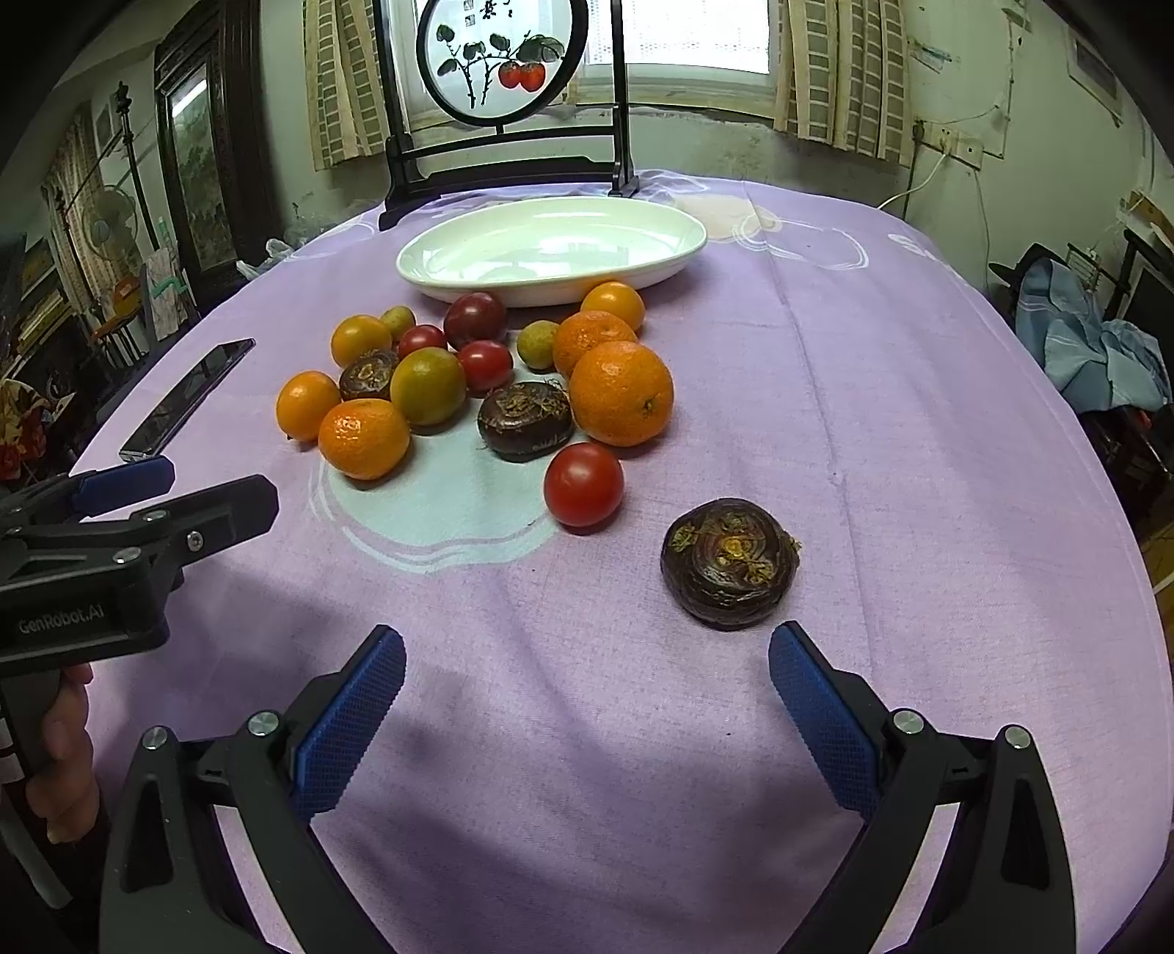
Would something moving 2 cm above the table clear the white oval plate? no
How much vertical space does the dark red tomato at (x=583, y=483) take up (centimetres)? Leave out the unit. 2.3
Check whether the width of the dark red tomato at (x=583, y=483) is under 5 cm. yes
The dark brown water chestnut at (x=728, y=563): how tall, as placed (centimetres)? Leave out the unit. 2.2
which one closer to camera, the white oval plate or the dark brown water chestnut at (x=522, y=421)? dark brown water chestnut
